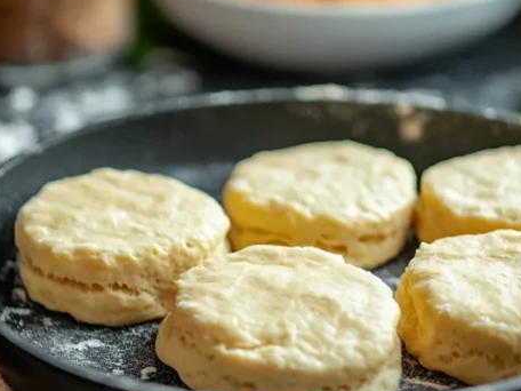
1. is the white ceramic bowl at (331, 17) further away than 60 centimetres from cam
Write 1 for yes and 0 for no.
1
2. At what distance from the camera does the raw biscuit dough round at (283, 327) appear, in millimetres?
about 632 millimetres
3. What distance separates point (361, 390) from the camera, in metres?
about 0.625 metres
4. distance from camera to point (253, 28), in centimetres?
about 87.4 centimetres
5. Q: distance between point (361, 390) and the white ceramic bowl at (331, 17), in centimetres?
about 27.7 centimetres
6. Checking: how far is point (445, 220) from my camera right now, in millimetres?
about 717 millimetres
